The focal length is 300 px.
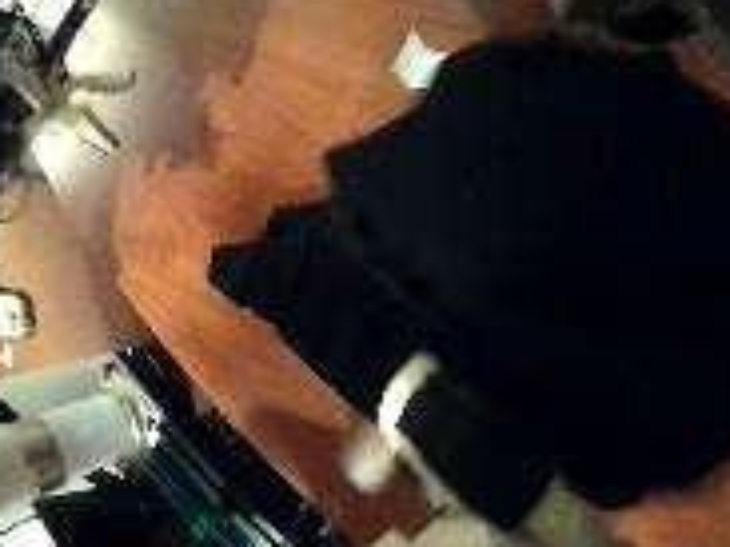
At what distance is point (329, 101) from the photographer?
196 millimetres

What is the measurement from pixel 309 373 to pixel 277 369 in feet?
0.082

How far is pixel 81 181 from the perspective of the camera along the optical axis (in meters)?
0.266

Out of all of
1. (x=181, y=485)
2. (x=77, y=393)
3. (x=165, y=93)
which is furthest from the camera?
(x=77, y=393)

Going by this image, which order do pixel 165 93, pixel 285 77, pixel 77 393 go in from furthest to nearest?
pixel 77 393, pixel 165 93, pixel 285 77

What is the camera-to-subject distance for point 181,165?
224 millimetres

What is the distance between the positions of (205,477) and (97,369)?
0.956 meters

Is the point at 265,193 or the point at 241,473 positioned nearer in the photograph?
the point at 265,193

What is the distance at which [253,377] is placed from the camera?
205mm

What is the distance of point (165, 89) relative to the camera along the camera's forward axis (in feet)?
0.765

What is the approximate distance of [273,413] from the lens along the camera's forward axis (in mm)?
200

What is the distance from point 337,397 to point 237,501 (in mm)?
231

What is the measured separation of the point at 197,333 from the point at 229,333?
0.034 m

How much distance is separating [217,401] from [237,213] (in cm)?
15.4

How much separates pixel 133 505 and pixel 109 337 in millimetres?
1415

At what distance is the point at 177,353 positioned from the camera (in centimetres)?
22.2

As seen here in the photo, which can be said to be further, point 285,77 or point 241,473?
point 241,473

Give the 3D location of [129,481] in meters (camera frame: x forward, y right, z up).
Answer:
(0.297, -0.348, -0.317)

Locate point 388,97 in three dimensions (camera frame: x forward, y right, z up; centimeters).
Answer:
(18.7, 2.0, 11.4)

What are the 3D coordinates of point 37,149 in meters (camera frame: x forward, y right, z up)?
(0.312, -0.544, 0.255)

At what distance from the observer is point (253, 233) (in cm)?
20.6

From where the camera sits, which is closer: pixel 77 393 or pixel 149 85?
pixel 149 85

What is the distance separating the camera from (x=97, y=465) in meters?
0.223
